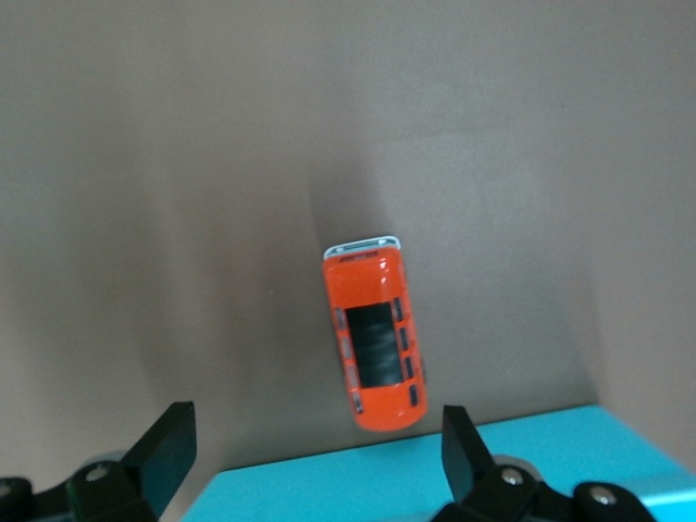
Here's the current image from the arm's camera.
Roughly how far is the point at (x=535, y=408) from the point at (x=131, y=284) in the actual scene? 0.307 m
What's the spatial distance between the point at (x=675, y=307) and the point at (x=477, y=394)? 0.146 m
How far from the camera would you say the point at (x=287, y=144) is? 0.284 m
